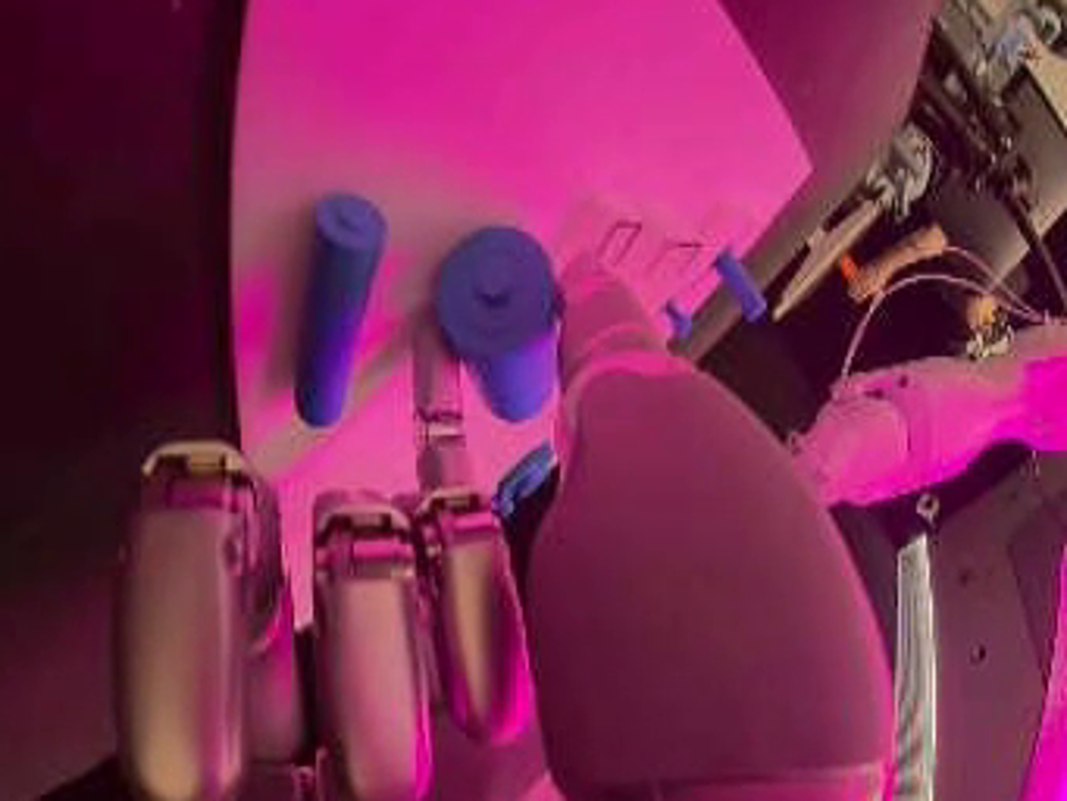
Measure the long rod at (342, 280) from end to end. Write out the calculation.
Actual span ≈ 4.8 cm
Endpoints: (325, 425), (353, 195)
Apparent span = √((353 - 325)² + (425 - 195)²) = 232 px
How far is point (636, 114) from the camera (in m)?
0.12
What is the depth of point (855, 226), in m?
1.19
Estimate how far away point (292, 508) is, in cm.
16.2
